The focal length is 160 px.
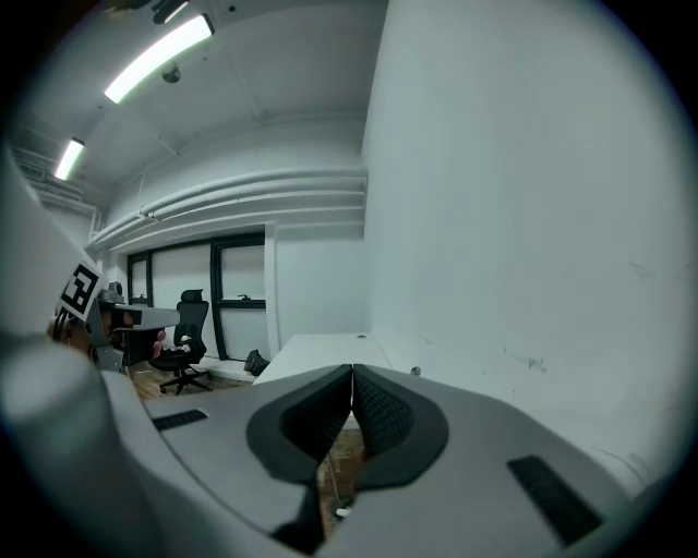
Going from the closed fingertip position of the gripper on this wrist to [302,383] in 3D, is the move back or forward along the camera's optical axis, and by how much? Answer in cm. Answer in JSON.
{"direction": "back", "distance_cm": 2.6}

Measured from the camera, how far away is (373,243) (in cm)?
115.8

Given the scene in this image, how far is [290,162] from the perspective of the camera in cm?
155.0

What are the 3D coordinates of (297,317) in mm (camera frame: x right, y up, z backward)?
(-582, -371, -1705)

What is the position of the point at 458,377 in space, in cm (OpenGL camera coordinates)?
(21.2, -18.8, -26.8)

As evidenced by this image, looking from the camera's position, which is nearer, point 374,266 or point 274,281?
point 374,266

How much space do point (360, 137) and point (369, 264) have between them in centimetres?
158.7

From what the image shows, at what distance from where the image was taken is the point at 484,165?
0.19m

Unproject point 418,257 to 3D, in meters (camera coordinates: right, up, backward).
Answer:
(0.196, 0.075, -0.464)

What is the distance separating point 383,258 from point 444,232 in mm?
561

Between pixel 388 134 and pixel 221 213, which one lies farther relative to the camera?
pixel 221 213

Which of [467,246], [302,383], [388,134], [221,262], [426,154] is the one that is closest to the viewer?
[302,383]

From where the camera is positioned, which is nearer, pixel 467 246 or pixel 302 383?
pixel 302 383

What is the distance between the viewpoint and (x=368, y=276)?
4.636 feet

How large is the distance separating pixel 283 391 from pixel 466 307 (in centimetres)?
31.3

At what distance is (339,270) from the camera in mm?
1710

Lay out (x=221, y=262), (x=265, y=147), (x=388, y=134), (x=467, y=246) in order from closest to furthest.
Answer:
(x=467, y=246) → (x=388, y=134) → (x=265, y=147) → (x=221, y=262)

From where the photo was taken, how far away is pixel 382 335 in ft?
3.01

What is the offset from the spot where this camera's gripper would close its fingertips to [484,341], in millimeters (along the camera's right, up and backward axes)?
(220, -41, -108)

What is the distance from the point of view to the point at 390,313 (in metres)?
0.75

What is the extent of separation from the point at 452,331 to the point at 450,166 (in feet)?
1.13

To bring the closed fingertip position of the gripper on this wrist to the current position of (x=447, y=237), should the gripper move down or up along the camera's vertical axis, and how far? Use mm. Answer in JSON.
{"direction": "up", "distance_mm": 152}

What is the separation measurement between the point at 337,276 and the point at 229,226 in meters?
1.41

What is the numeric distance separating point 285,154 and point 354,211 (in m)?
1.08

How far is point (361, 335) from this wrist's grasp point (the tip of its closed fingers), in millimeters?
1141

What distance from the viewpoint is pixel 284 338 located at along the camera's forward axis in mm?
1705

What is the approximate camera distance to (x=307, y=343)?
1036mm
